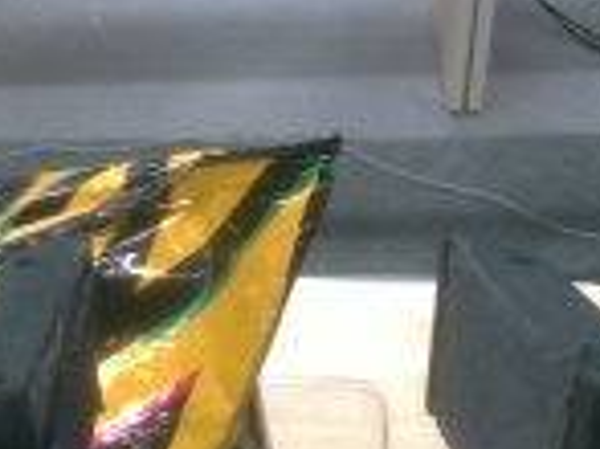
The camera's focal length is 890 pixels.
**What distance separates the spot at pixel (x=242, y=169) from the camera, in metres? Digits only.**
0.160

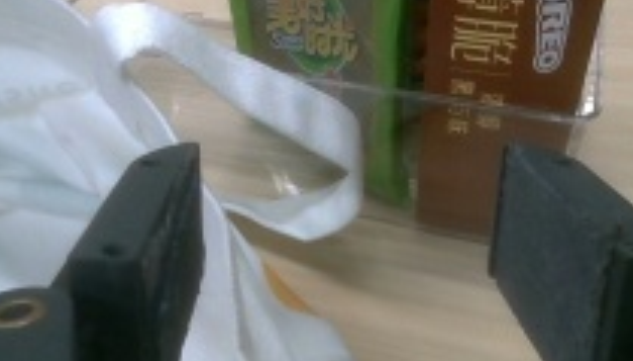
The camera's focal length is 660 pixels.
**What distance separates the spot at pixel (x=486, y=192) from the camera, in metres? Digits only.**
0.267

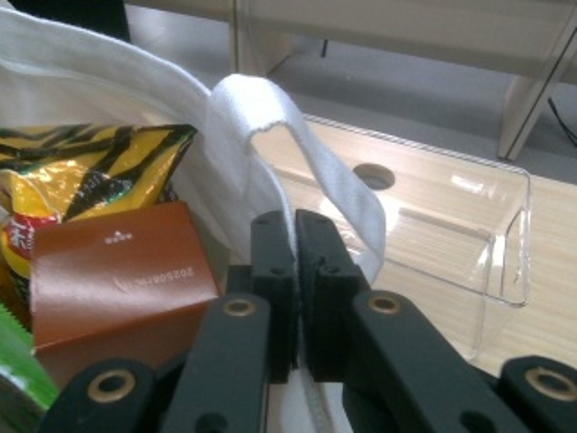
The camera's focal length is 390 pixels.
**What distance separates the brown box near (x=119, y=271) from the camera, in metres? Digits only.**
0.122

